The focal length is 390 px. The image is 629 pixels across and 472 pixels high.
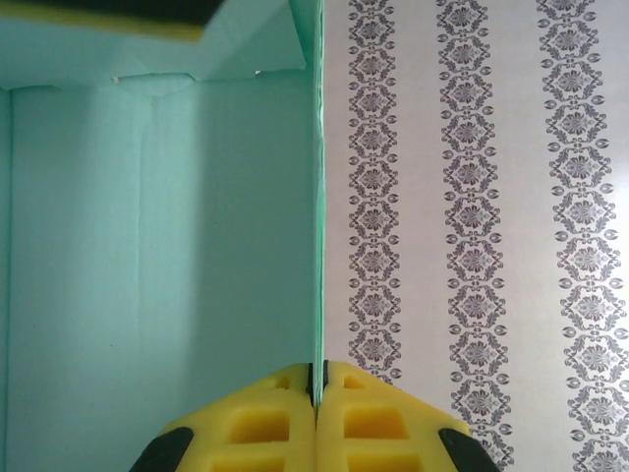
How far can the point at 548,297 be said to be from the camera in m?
0.483

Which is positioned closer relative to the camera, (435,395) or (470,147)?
(435,395)

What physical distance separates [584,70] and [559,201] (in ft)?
0.597

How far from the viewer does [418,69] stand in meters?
0.567

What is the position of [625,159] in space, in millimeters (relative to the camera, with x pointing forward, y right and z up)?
(484, 394, 102)

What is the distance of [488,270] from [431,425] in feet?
1.596

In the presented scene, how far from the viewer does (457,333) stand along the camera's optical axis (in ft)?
1.647

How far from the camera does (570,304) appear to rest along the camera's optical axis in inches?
18.73

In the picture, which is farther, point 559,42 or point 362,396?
point 559,42

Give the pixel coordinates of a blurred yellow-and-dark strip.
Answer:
(109,13)

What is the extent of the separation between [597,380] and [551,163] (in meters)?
0.273

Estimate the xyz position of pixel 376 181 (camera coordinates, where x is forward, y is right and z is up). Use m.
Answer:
(0.557, 0.089, 0.084)

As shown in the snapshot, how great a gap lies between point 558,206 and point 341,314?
1.041 feet

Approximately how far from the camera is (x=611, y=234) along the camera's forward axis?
1.562 ft

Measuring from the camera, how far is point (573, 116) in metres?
0.506

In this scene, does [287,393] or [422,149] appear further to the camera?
[422,149]

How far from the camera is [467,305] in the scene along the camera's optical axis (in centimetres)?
50.4

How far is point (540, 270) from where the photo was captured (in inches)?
19.27
